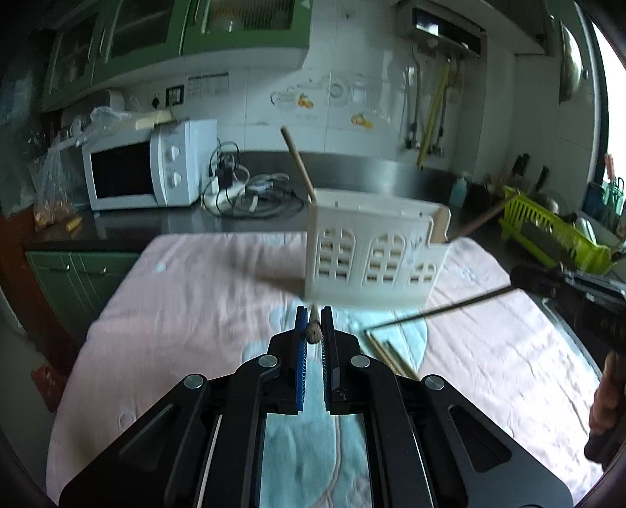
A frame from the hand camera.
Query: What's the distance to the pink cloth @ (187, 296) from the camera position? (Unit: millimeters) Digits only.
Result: 306
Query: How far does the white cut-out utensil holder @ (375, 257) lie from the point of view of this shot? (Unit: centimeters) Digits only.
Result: 28.4
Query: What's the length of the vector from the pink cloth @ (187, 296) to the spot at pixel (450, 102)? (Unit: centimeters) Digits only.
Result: 122.4
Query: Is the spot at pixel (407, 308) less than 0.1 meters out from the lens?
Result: no
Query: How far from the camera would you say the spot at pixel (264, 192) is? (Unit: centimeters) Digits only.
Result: 77.2
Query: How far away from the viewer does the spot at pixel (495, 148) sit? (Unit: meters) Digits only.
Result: 0.812
